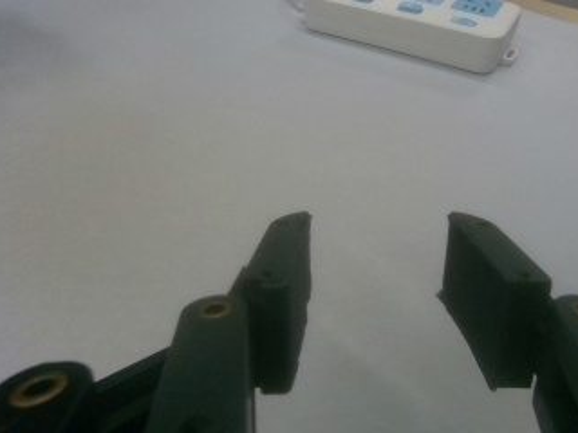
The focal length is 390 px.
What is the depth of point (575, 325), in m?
0.06
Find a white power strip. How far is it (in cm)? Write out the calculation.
Position in the image: (452, 31)
Endpoints: (340, 36), (512, 36)
Apparent size = 512 − 340 = 172 px
True size ≈ 13.1 cm
Distance = focal length × true size / apparent size = 390 × 13.1 / 172 = 29.7 cm
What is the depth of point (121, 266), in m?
0.18
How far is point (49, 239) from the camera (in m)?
0.18
